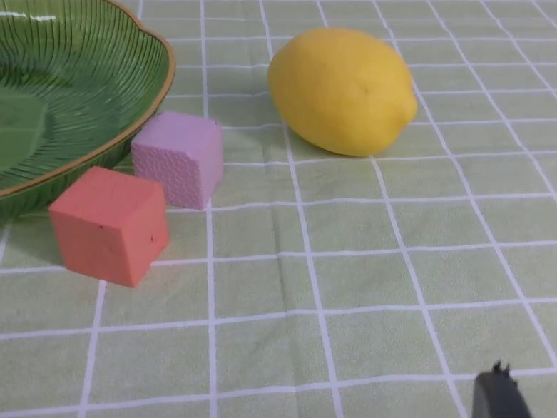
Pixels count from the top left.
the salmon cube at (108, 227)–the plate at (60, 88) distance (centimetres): 18.9
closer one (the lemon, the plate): lemon
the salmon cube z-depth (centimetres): 27.5
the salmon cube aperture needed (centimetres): 5.8
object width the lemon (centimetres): 8.3
